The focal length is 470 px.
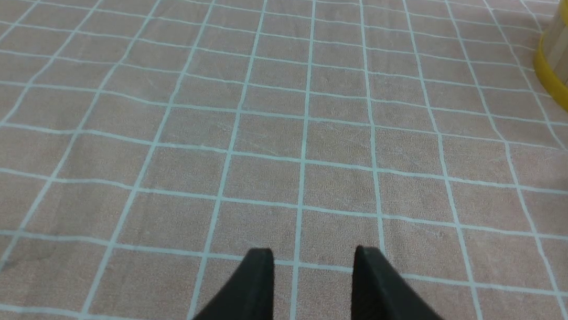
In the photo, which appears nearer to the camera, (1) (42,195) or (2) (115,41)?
(1) (42,195)

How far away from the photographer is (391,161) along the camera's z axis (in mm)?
319

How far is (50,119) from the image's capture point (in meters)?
0.313

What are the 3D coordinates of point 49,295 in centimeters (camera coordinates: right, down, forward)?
(-11.0, 6.3, 22.7)

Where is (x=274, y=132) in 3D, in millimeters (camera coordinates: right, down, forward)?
(-7, -19, 328)

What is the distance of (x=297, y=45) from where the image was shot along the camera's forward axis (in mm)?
415

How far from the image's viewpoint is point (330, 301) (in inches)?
9.43

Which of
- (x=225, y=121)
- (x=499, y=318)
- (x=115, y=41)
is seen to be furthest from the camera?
(x=115, y=41)

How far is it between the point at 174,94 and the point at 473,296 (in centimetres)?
23.6

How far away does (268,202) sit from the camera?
0.282 metres

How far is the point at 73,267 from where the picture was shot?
0.782ft

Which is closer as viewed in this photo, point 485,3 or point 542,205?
point 542,205

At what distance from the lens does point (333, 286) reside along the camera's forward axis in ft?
0.806

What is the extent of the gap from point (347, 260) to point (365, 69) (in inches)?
7.71

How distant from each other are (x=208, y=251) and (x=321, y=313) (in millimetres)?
67

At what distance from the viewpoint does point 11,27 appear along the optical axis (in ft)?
1.265

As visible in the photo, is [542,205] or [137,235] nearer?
[137,235]

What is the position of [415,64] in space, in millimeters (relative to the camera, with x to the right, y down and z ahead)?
(116, -84, 415)

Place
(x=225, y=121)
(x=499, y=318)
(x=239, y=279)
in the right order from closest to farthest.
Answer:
(x=239, y=279)
(x=499, y=318)
(x=225, y=121)

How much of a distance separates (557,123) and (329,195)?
212 mm

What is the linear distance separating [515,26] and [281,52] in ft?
0.867

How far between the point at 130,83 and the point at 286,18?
172 mm

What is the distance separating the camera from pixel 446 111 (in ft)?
1.206
